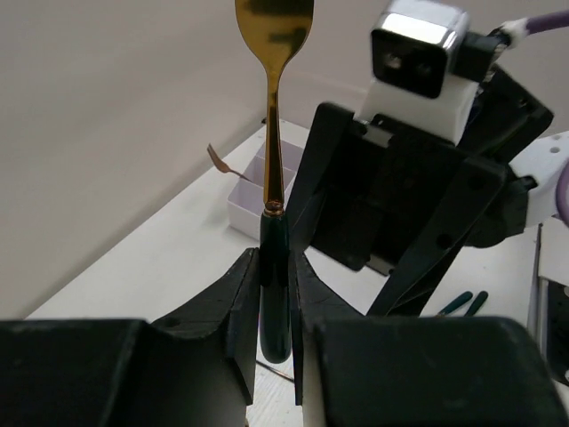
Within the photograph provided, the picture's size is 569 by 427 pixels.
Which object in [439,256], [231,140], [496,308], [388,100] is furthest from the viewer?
[231,140]

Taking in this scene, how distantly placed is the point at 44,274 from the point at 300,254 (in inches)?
22.79

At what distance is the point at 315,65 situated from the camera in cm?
83.5

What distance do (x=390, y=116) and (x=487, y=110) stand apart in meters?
0.067

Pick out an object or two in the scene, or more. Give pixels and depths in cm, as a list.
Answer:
- gold spoon [274, 36]: 10.8 cm

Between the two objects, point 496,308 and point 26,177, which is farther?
point 496,308

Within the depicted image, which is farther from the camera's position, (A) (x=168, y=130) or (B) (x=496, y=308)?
(A) (x=168, y=130)

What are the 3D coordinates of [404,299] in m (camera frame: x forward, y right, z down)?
(0.181, 0.061, 0.042)

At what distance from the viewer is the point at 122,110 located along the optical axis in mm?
552

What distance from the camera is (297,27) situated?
0.108 metres

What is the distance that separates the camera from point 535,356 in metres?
0.032

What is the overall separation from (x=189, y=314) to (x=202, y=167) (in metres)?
0.766

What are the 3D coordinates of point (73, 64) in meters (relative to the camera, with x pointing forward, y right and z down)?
(0.453, -0.281, -0.202)

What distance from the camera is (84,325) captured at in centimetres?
3.4

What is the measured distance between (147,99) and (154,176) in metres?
0.158

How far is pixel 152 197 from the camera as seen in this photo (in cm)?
70.8

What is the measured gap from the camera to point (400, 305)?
19.1cm

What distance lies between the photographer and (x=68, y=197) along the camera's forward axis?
0.532 m
